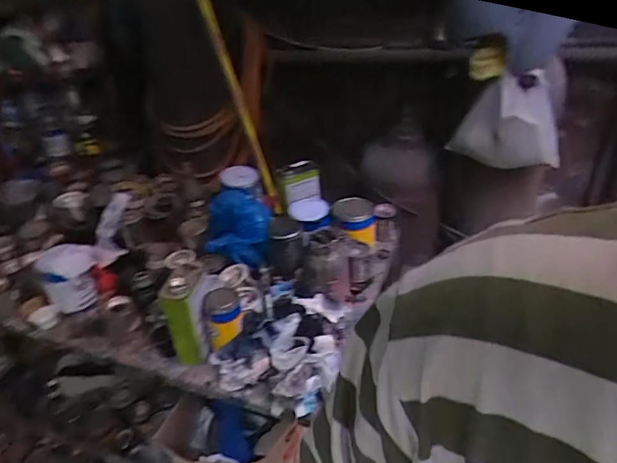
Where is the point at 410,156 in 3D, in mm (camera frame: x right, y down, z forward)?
(295, -217, 1303)

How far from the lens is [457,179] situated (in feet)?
4.157

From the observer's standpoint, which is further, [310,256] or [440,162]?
[440,162]

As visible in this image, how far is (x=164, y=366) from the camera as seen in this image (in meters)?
0.881

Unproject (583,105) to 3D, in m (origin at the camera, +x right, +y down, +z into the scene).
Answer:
(0.865, -0.395, 1.417)

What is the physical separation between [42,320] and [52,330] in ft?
0.207

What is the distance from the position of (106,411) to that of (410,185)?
1.189 meters

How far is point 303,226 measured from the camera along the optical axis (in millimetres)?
1053

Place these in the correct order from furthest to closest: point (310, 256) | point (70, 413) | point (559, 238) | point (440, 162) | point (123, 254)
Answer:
point (70, 413)
point (440, 162)
point (123, 254)
point (310, 256)
point (559, 238)

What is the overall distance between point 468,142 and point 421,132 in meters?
0.214

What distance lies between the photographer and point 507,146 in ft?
3.529

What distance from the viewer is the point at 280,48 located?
61.35 inches

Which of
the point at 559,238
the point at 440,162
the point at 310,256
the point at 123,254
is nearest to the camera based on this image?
the point at 559,238

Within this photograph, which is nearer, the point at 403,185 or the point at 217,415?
the point at 217,415

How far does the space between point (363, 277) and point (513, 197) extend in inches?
22.42

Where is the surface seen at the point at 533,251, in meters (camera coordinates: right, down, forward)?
(0.099, 0.009, 0.198)

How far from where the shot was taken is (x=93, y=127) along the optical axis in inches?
67.83

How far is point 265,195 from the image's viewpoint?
128.7 cm

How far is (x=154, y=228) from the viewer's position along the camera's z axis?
1.130 meters

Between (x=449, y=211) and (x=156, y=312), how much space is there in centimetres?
84.1

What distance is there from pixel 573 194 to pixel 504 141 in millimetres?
648

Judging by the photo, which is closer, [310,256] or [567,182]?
[310,256]

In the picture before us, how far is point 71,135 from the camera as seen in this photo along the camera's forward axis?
5.476 ft
